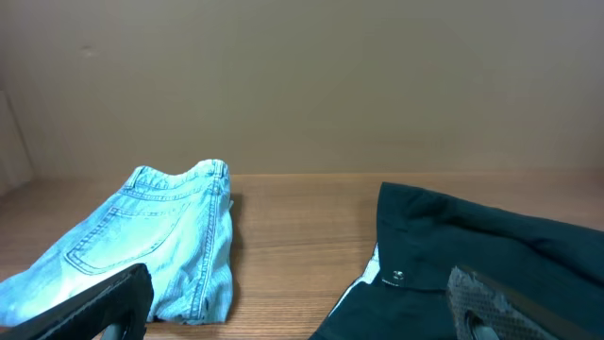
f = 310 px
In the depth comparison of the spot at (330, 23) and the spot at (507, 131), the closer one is the spot at (330, 23).
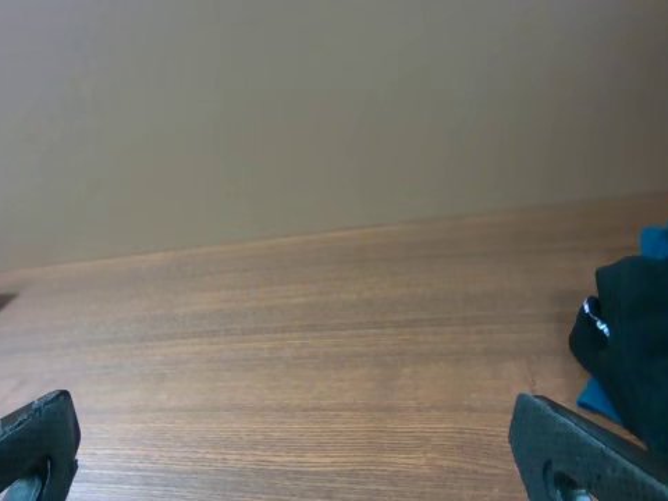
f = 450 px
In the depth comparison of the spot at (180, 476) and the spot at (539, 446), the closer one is the spot at (539, 446).
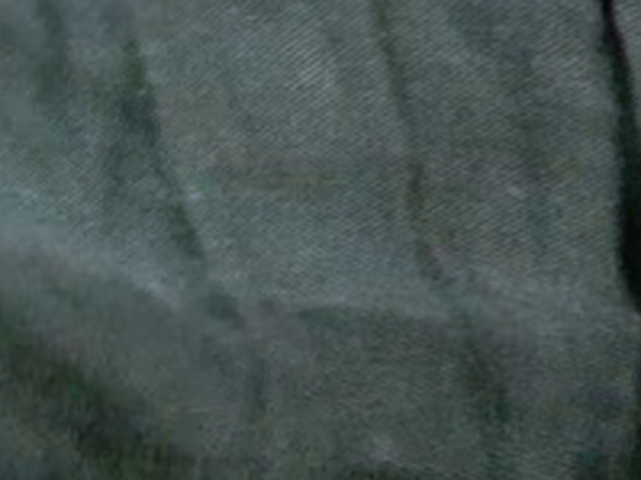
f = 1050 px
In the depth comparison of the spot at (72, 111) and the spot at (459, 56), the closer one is the spot at (459, 56).
